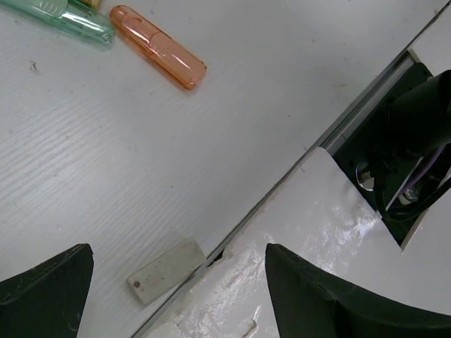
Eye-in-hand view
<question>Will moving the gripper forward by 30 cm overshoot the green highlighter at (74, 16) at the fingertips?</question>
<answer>yes</answer>
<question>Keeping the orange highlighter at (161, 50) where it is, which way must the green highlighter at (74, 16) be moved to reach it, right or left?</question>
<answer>right</answer>
